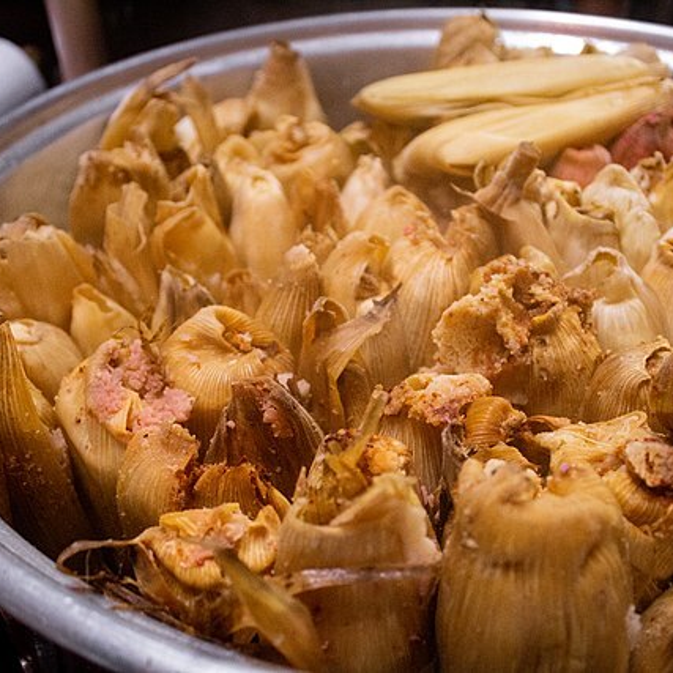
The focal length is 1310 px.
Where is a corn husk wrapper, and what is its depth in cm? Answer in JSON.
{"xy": [498, 85], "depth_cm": 67.0}
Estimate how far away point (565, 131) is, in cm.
64.4
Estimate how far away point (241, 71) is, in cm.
74.5
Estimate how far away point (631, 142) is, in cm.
65.3
